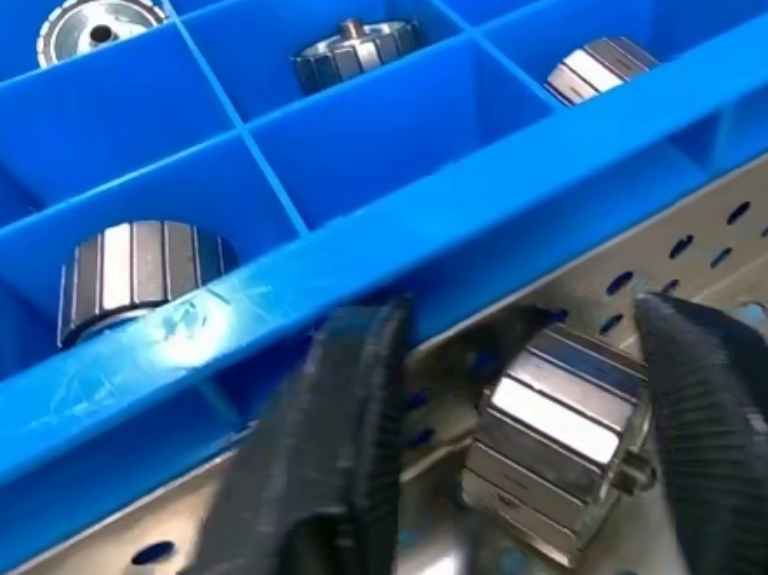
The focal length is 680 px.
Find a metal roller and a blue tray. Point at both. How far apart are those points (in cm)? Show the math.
Metal roller: pixel (134, 268), depth: about 11.7 cm
Blue tray: pixel (436, 178), depth: about 10.2 cm
Offset in the image plane: about 5.4 cm
Depth offset = 11.7 - 10.2 = 1.5 cm
Total distance = sqrt(offset in the image plane^2 + depth offset^2) = sqrt(5.4^2 + 1.5^2) = 5.6 cm
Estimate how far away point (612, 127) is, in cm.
10.3
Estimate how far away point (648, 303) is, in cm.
10.5
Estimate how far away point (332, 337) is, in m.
0.087
